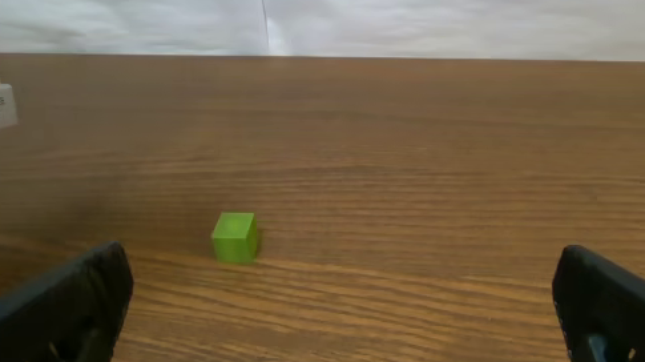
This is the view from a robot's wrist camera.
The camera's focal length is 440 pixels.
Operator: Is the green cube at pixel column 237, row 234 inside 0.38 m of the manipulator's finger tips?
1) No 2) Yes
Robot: 2
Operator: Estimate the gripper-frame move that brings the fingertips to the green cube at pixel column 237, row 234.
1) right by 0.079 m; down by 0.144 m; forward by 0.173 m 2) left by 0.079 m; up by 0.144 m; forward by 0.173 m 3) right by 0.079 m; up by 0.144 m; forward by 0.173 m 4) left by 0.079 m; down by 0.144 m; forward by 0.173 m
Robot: 4
